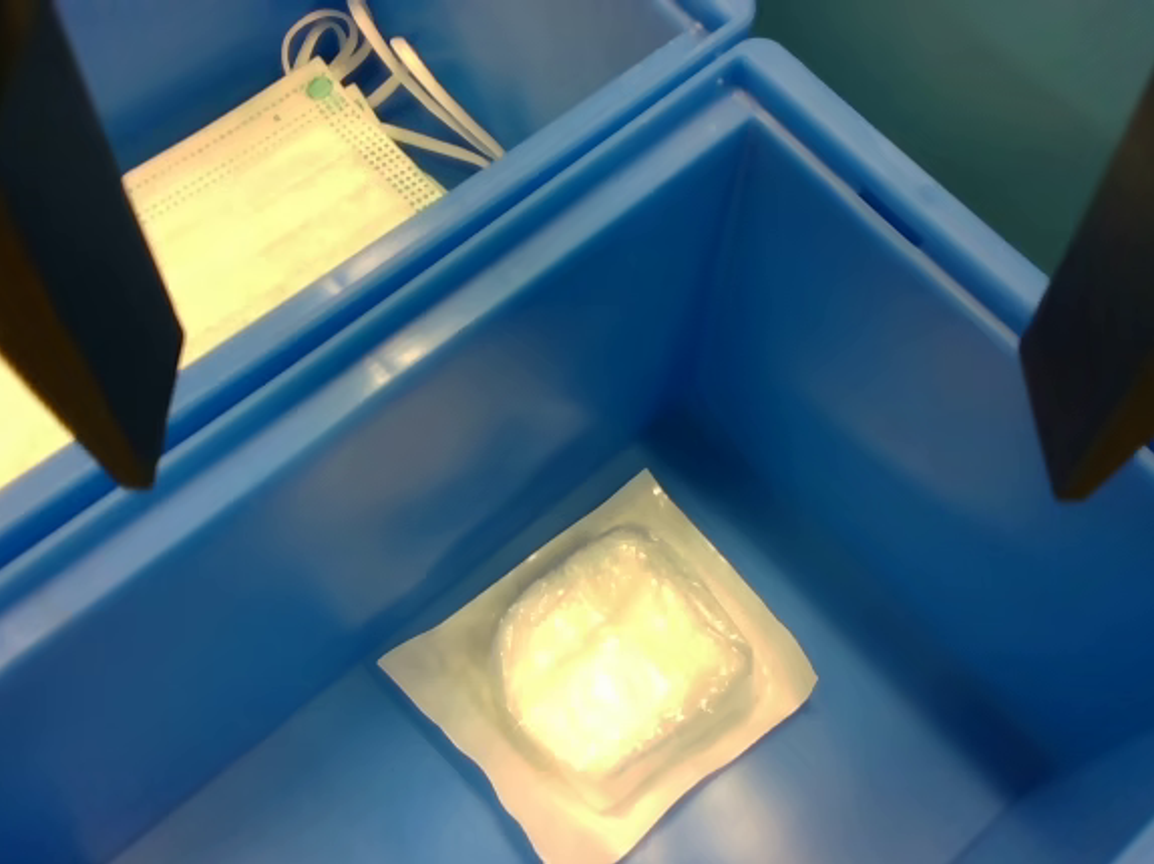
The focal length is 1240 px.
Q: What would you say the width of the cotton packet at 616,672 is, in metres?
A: approx. 0.081 metres
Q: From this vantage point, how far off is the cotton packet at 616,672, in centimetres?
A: approx. 29.6 centimetres
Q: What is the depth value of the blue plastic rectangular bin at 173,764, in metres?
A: approx. 0.271 metres
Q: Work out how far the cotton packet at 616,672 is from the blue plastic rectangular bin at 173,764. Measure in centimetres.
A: approx. 10.1 centimetres
